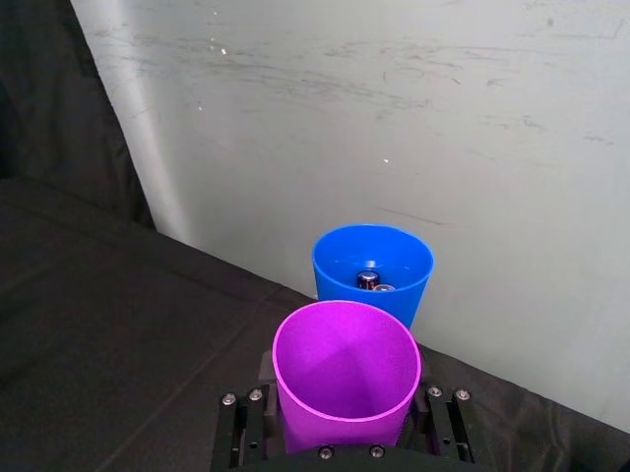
[request] Of the surface at (237, 175) and the purple cup at (345, 374), which is a longer way from the camera?
[reply] The surface at (237, 175)
[request] Camera distance of the blue cup at (373, 269)?
[reply] 24.1 cm
[request] i need the depth for the surface at (26, 250)
[reply] 51.2 cm
[request] Tell me the distance from the viewpoint to the surface at (563, 232).
[reply] 54.8 cm
[request] Would you say the surface at (333, 16) lies more than 90 cm from where the camera is?
[reply] No
